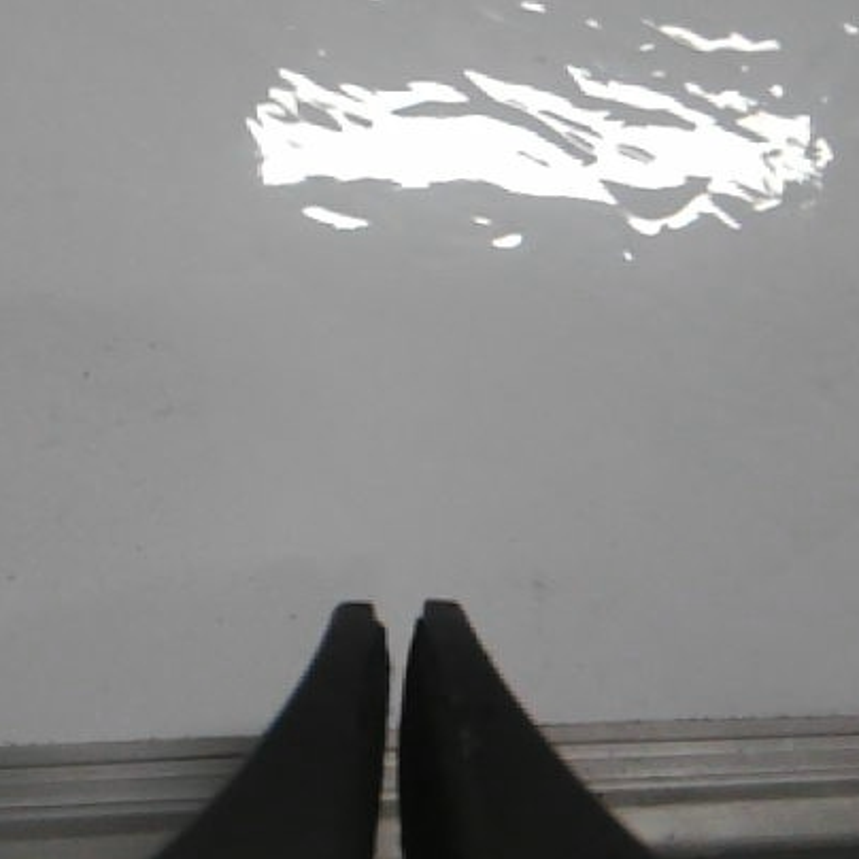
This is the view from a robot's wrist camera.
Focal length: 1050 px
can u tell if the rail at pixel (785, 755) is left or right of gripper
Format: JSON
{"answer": "right"}

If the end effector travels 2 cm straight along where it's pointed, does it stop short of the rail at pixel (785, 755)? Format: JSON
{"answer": true}

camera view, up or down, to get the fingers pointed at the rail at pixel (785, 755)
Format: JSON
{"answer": "down"}

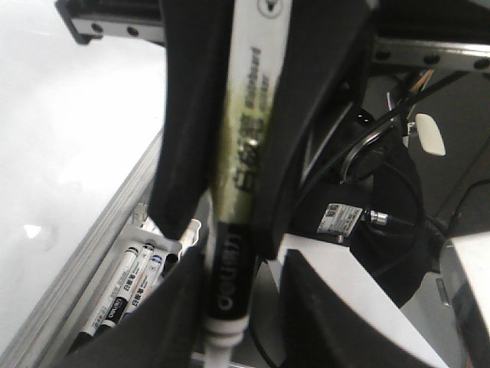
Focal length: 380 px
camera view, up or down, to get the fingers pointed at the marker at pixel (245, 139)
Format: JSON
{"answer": "up"}

